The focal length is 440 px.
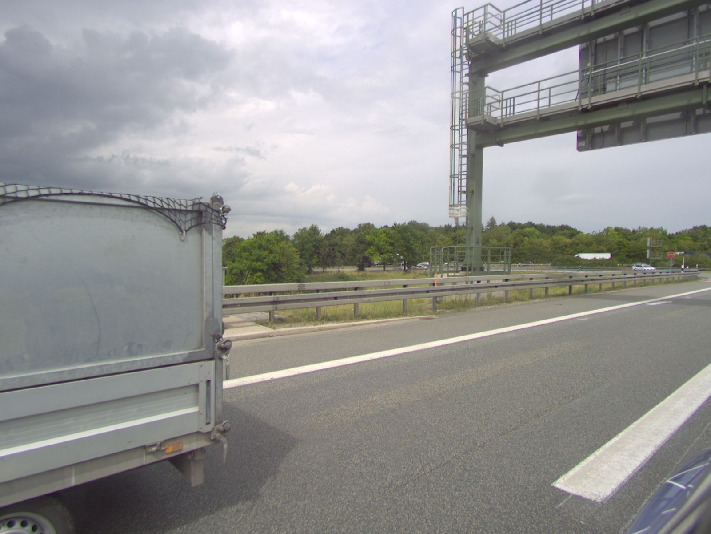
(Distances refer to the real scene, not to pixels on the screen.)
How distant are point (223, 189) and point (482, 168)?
17340mm

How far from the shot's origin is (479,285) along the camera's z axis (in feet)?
49.3

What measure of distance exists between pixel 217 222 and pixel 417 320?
9.27 m

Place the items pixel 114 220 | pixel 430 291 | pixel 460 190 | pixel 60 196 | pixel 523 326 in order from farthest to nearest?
pixel 460 190 → pixel 430 291 → pixel 523 326 → pixel 114 220 → pixel 60 196

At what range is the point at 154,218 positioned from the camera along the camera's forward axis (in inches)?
83.7

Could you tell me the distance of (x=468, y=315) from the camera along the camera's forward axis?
12.2 metres

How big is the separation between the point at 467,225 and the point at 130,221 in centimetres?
1727

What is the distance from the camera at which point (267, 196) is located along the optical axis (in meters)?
2.59

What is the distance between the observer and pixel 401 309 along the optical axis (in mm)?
12968

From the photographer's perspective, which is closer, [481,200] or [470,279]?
[470,279]

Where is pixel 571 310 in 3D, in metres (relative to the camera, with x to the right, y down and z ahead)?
(6.28, 1.22, 13.34)

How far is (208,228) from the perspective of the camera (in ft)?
7.69

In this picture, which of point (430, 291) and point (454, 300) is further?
point (454, 300)

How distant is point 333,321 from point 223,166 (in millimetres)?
8314

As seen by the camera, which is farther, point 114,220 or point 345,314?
point 345,314

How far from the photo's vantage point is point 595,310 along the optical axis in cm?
1357

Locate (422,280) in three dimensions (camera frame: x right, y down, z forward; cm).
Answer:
(199, 39, 1333)

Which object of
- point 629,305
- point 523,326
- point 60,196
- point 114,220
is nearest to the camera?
point 60,196

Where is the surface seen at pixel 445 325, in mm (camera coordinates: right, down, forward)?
(2071, 1287, 10313)

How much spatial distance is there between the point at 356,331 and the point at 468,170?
10954 mm

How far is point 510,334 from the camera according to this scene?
9045mm

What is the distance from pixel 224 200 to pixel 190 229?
267mm

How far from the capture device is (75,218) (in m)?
1.88
